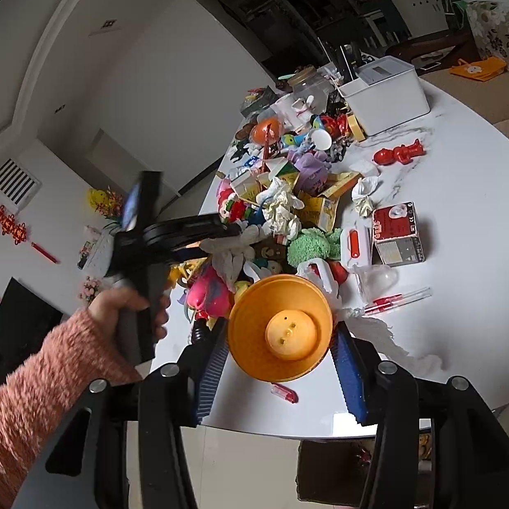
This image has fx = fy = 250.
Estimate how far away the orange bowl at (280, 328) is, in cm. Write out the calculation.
Real span ≈ 5.1 cm
Edges: (280, 274), (280, 382)
Span in pixels = 382 - 274 = 108 px
Depth = focal length · real span / span in pixels = 250 · 5.1 / 108 = 11.8 cm
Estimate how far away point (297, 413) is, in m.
0.255
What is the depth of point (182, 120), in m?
3.053
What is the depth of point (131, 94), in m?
2.598
